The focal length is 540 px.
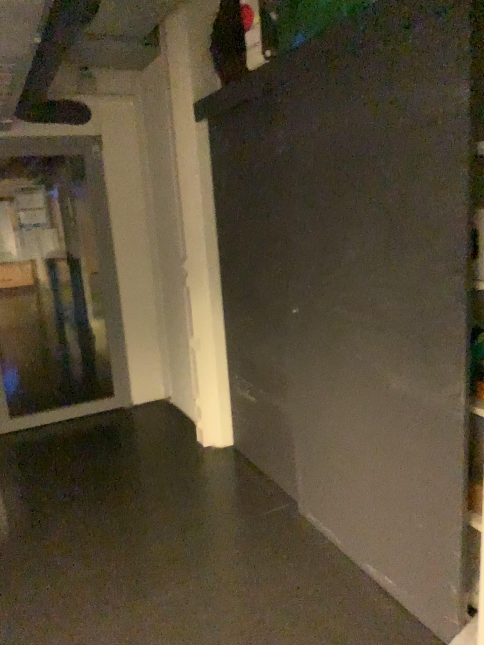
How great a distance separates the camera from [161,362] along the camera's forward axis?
14.3 feet

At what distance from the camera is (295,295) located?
8.14 ft

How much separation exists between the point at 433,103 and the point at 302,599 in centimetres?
184

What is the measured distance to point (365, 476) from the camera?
215 cm

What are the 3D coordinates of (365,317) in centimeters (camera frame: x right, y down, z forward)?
(46, 1, 200)

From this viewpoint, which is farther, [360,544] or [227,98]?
[227,98]

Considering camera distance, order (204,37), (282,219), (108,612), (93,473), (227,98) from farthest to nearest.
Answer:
(93,473) > (204,37) > (227,98) > (282,219) > (108,612)

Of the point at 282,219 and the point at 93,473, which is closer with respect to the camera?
the point at 282,219

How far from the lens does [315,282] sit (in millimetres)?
2289

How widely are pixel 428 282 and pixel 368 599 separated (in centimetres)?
127

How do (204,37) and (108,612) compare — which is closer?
(108,612)

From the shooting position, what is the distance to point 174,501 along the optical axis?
9.41 ft

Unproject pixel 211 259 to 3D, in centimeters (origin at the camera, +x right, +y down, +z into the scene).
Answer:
(-17, -33, 322)

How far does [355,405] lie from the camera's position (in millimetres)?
2143

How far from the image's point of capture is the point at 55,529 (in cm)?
269

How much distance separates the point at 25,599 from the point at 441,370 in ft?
6.15

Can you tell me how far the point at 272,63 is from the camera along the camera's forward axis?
2264 mm

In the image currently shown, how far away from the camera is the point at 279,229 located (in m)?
2.52

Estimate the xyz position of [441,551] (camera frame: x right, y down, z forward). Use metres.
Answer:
(0.66, 0.78, 1.79)

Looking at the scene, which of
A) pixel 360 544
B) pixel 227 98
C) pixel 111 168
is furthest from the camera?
pixel 111 168

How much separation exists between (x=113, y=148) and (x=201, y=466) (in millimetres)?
2385

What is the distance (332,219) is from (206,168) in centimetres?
135

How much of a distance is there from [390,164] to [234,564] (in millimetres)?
1752
